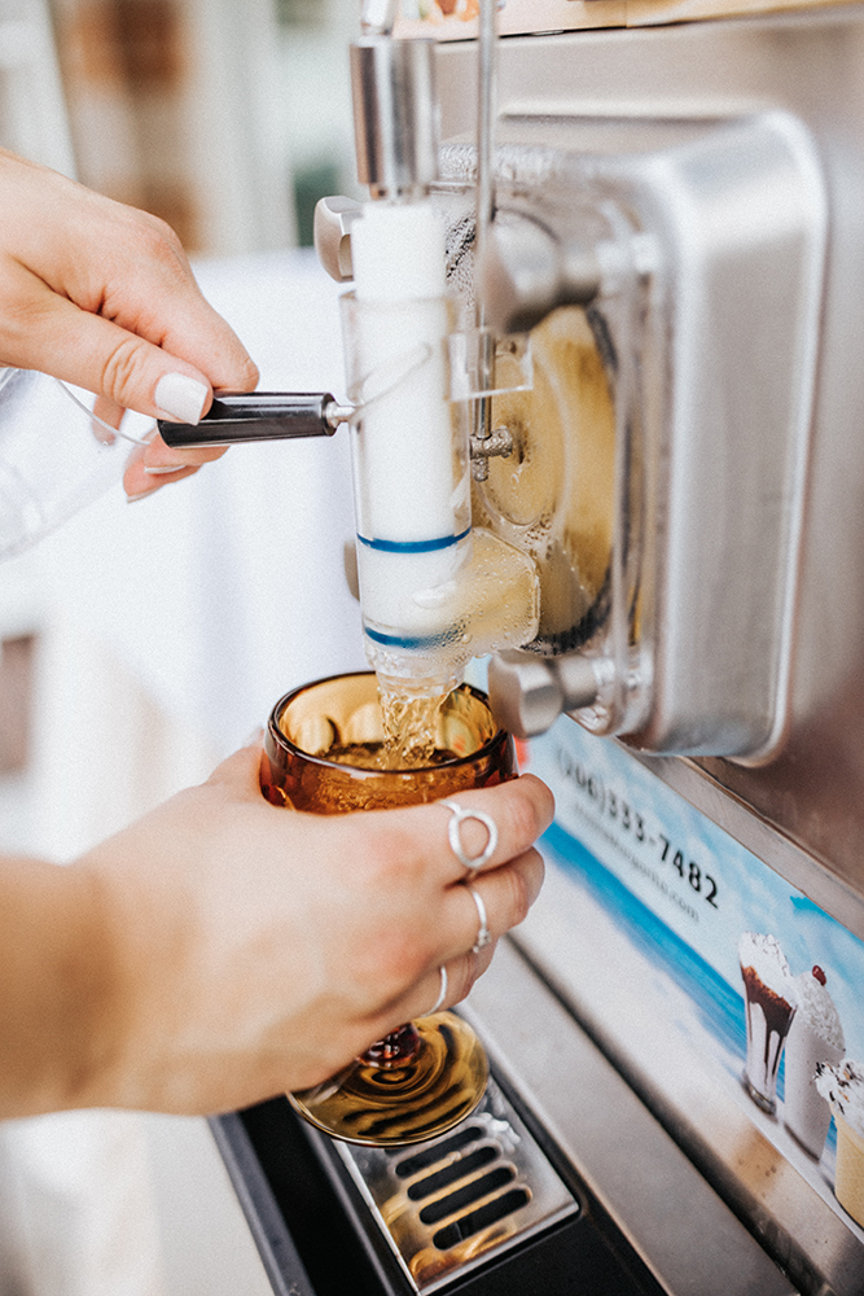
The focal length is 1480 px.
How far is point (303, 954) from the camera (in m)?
0.391
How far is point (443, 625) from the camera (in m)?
0.410
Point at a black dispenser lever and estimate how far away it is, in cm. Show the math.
Position in the image: (259, 420)
Opposite edges: (161, 433), (350, 407)
Size in pixels = √((350 − 161)² + (433 − 407)²) = 191 px
True size ≈ 5.6 cm
Distance from the camera = focal length × true size / size in pixels = 1480 × 5.6 / 191 = 43.4 cm
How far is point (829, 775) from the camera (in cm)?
38.4
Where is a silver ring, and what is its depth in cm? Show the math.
Position in the image: (457, 840)
Opposite edges: (454, 801), (481, 867)
Size in pixels = √((481 − 454)² + (867 − 801)²) = 71 px
True size ≈ 2.0 cm
Distance from the camera = focal length × true size / size in pixels = 1480 × 2.0 / 71 = 41.7 cm
